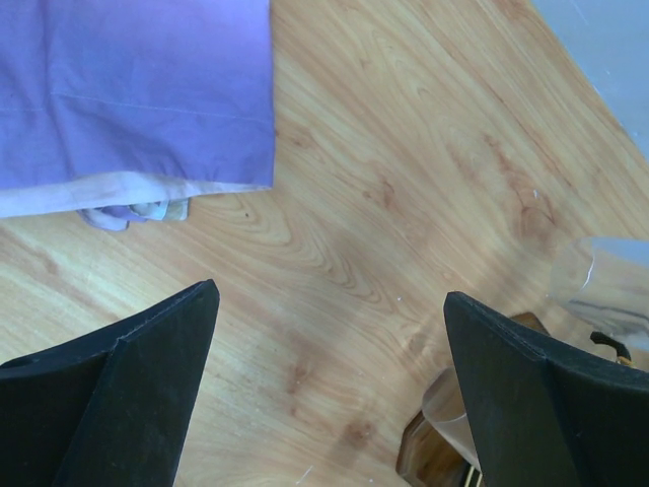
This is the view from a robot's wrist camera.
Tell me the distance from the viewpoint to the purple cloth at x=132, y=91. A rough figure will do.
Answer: Looks like 0.25 meters.
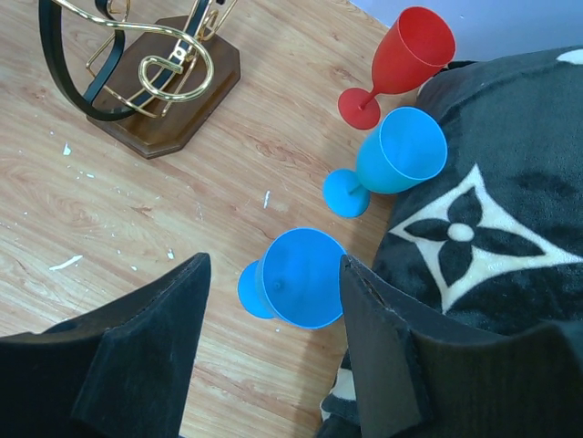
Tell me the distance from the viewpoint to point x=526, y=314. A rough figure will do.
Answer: Looks like 0.27 meters.
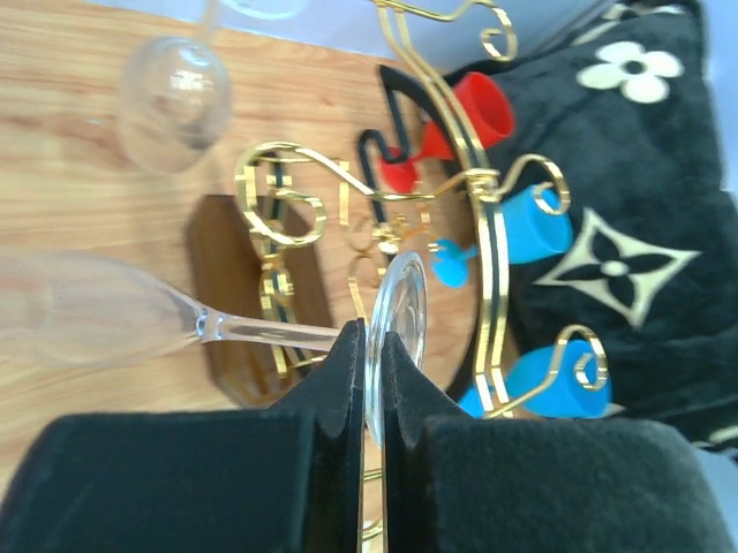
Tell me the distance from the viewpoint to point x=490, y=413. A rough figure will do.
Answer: Looks like 0.26 meters.
